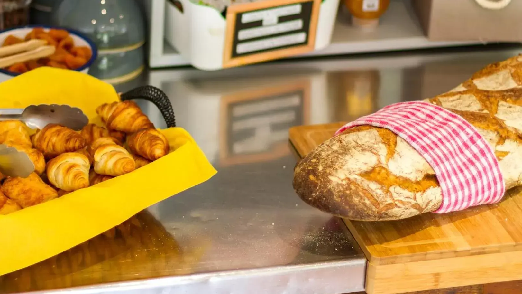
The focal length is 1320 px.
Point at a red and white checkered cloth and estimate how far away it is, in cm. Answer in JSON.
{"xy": [445, 151], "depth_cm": 154.7}
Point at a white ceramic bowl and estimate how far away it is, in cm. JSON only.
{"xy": [21, 35], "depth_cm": 186.7}
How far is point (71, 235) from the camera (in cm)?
147.8
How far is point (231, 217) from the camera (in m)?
1.610
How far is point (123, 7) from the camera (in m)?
1.872
